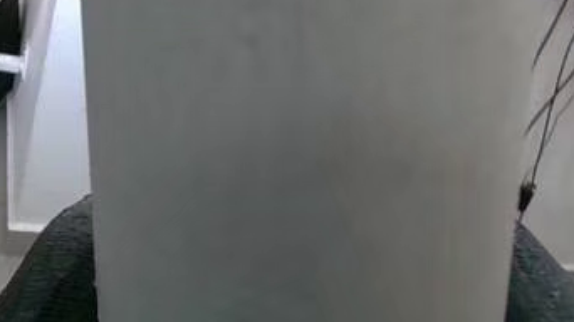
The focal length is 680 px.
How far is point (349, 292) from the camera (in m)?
0.054
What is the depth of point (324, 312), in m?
0.054
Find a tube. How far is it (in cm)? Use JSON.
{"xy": [294, 136], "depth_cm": 5.3}
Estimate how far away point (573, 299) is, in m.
0.066
